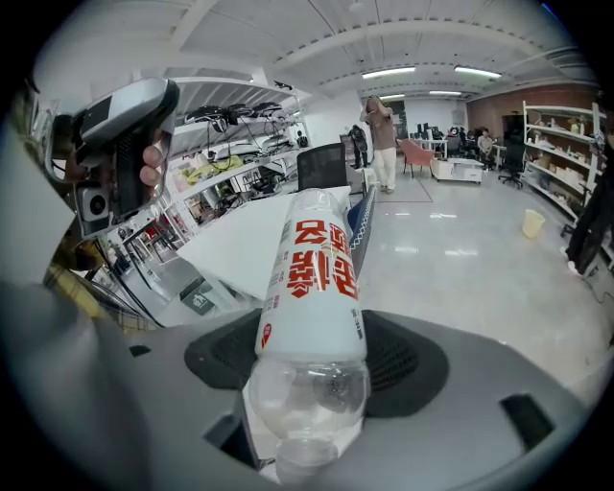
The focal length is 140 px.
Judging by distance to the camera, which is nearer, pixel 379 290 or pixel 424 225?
pixel 379 290

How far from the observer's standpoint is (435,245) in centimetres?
112.8

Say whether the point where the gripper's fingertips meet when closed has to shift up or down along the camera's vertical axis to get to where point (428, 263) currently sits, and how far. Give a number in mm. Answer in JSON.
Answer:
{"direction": "down", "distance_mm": 136}

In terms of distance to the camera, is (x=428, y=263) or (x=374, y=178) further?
(x=374, y=178)

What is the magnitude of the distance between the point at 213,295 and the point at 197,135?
1.346m

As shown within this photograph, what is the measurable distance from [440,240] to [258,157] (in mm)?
1930

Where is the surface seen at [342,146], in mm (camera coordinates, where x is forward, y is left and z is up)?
(1038, -236, 769)

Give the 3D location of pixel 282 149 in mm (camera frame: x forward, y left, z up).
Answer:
(1606, 380, 1147)

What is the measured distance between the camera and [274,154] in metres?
1.553

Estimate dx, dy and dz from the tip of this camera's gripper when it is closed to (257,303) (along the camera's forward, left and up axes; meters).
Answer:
(1.075, 0.487, -0.509)

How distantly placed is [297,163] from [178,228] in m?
1.315

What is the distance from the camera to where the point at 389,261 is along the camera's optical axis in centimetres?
116.8

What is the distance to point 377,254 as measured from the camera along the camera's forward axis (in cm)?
127.7

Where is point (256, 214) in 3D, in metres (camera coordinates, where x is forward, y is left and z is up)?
(0.699, 0.286, 0.135)

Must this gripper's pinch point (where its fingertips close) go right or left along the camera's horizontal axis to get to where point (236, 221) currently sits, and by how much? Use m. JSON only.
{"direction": "left", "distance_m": 0.401}

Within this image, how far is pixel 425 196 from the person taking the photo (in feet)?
6.276

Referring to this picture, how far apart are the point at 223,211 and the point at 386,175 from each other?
2.541 meters

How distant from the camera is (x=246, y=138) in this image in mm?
1667

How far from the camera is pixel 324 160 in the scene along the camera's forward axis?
45.33 inches

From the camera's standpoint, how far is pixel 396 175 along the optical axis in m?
3.074

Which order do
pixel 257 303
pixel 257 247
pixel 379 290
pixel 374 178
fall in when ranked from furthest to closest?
pixel 374 178 → pixel 257 303 → pixel 379 290 → pixel 257 247

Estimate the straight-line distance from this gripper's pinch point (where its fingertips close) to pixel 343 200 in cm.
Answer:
51.9

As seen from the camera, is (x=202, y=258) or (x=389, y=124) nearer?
(x=202, y=258)

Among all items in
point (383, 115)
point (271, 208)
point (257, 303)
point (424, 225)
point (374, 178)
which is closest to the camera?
point (271, 208)

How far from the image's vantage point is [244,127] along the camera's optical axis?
3.854 feet

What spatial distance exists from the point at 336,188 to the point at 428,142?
4.637 meters

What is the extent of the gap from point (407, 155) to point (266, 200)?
3.349 m
